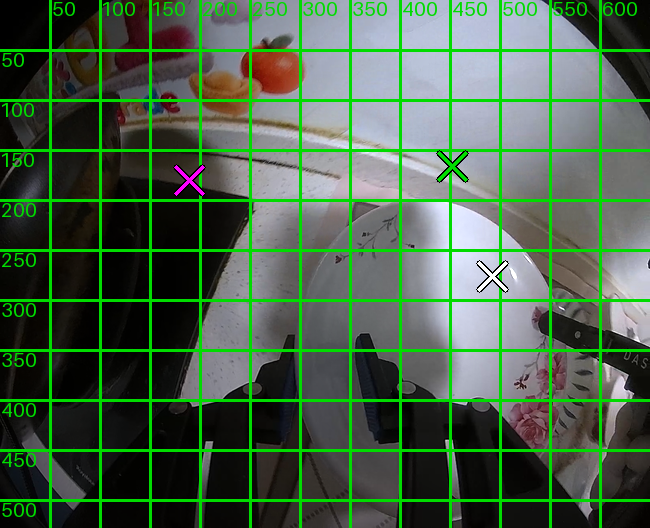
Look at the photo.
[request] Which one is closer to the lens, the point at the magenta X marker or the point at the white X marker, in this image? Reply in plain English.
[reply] It's the point at the white X marker.
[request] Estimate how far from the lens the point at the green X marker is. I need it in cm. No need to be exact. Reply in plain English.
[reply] Roughly 21 centimetres.
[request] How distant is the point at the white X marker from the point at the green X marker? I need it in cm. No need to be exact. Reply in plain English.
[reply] About 13 centimetres, straight-line.
